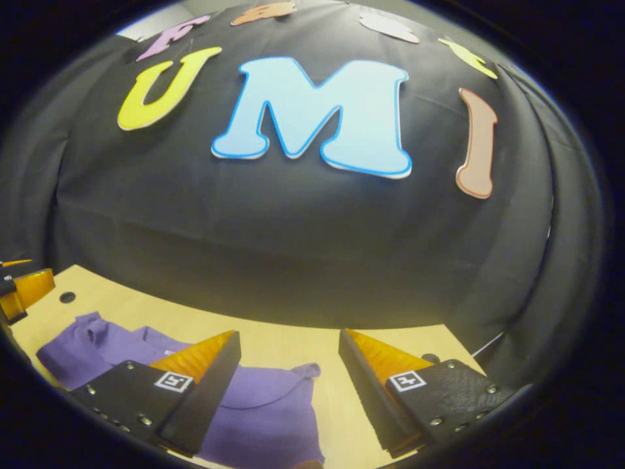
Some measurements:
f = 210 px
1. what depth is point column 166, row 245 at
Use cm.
35.7 cm
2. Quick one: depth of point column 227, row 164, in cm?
33.2 cm
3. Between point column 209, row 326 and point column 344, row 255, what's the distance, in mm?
307 mm
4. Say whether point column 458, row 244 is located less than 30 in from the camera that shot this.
yes
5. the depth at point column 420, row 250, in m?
0.383 m
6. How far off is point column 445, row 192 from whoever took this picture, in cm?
35.6 cm
